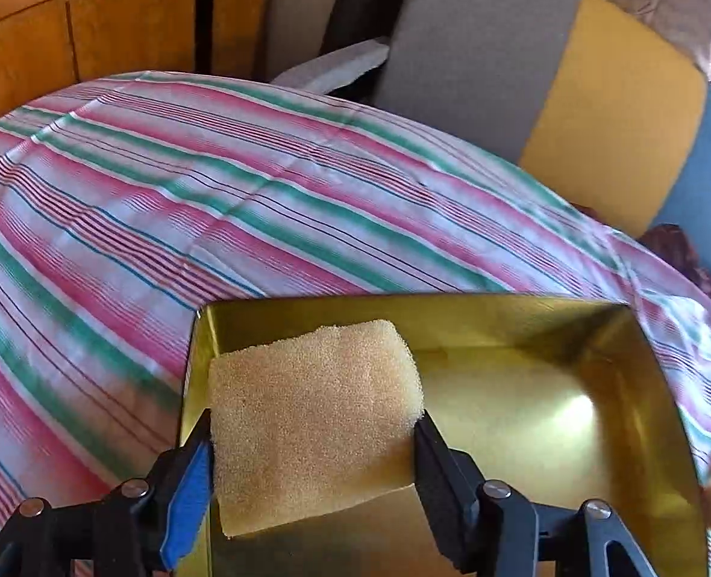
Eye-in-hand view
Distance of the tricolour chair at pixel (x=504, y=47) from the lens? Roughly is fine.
64 cm

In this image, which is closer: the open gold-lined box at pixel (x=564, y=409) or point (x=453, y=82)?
the open gold-lined box at pixel (x=564, y=409)

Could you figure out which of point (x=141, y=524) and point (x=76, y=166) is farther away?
point (x=76, y=166)

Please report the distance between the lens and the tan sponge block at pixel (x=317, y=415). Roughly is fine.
11 cm

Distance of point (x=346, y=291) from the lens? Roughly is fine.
23 cm

